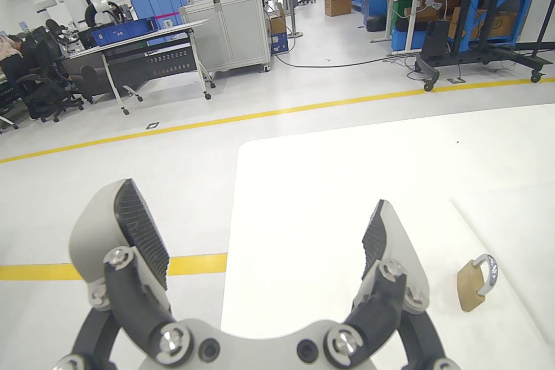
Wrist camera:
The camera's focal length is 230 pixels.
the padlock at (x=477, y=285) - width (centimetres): 3.5
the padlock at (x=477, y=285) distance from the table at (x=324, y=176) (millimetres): 248
